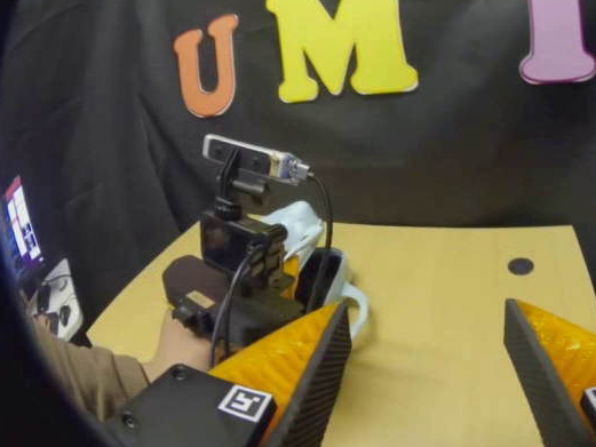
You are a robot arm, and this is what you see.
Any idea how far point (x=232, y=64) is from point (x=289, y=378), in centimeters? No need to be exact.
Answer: 99 centimeters
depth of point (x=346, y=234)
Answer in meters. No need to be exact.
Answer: 0.93 meters
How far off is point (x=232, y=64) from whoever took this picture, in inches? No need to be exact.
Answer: 37 inches
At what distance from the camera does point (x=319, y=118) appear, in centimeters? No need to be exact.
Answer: 85 centimeters
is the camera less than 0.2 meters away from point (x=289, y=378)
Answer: yes
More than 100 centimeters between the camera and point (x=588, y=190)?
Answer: no
